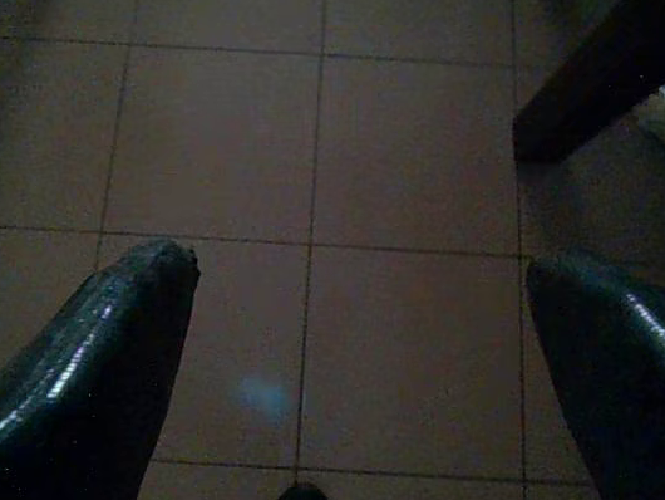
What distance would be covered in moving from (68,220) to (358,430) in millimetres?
477

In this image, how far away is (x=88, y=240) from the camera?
2.243 ft

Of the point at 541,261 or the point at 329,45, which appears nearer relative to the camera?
the point at 541,261

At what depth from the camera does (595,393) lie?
79mm

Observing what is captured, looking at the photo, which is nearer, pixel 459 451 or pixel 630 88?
pixel 630 88

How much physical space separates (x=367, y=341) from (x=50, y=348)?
0.619 m

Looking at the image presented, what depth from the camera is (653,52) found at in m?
0.436

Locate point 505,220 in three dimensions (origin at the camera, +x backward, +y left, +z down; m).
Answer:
(-0.702, -0.235, -0.041)

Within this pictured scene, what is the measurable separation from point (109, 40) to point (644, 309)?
0.836 meters

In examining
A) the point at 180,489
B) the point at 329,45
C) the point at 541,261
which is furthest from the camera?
the point at 329,45

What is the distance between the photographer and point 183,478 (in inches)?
24.66

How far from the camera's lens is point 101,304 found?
0.230ft

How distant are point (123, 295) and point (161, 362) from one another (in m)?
0.014

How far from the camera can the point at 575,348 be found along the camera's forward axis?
84 millimetres

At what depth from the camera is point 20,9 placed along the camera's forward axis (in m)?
0.767

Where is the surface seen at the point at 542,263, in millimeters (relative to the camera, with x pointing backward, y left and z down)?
(-98, -40, 2)

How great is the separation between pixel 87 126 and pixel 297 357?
0.444m

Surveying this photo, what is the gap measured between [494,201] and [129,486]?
69.0 centimetres

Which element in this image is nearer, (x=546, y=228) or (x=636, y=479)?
(x=636, y=479)

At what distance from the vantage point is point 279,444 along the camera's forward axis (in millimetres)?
639

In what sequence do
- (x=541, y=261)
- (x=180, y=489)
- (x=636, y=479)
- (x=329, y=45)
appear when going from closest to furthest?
1. (x=636, y=479)
2. (x=541, y=261)
3. (x=180, y=489)
4. (x=329, y=45)

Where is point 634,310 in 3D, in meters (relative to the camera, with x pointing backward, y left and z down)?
(-0.072, -0.042, 0.008)

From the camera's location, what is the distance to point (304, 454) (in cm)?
64.0
